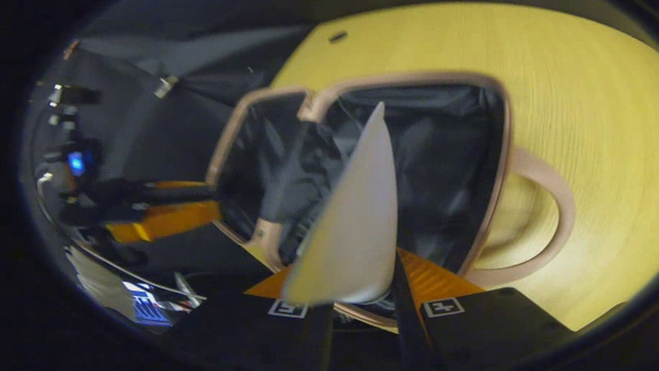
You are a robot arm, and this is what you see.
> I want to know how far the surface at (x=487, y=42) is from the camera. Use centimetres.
Maybe 18.6 cm.
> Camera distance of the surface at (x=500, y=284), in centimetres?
The depth is 14.7 cm.
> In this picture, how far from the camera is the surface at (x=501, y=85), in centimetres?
Close to 12.0 cm.
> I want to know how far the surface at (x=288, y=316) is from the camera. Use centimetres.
That's 6.9 cm.
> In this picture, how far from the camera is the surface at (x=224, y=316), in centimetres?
Looks like 5.9 cm.
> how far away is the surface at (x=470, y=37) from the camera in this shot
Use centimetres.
20.4 cm, roughly.
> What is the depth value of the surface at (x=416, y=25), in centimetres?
That's 27.2 cm.
